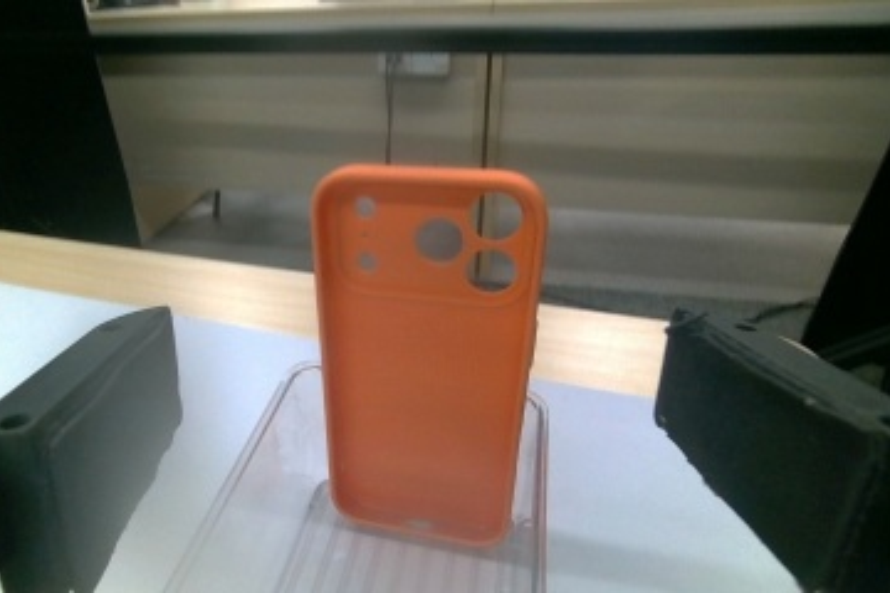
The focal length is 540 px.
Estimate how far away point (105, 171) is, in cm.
129.6
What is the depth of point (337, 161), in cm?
146.6
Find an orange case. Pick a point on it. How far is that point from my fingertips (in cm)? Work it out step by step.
Where the fingertips would meet: pixel (412, 327), depth ≈ 11.2 cm
Orange case: pixel (426, 339), depth ≈ 19.5 cm
Forward = object depth − fingertip depth = 19.5 − 11.2 = 8.3 cm
Right of the fingertips ≈ 1.2 cm
Down from the fingertips ≈ 0.9 cm
Total distance = √(forward² + right² + down²) = √(8.3² + 1.2² + 0.9²) = 8.4 cm
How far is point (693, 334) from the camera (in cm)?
8.7
